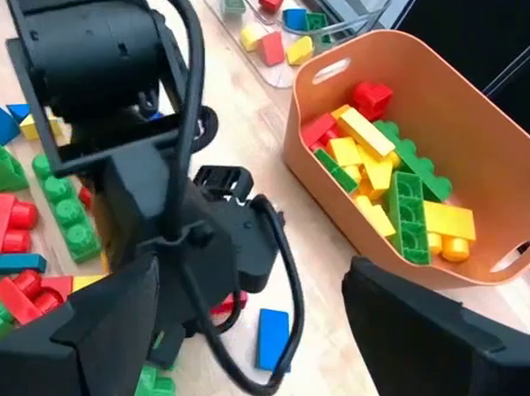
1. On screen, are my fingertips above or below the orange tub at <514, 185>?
In the photo, the fingertips are below the orange tub at <514, 185>.
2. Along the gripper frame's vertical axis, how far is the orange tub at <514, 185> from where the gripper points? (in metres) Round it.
Go 0.07 metres down.
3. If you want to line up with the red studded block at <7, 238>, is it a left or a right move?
Left, no doubt.
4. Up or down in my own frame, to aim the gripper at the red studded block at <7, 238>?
Move down.
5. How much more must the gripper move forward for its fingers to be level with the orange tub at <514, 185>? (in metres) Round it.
That'd be 0.29 metres.
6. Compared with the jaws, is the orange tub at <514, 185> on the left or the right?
It's right for the orange tub at <514, 185>.
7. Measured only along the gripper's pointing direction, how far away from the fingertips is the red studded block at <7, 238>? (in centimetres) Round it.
Close to 24 centimetres.
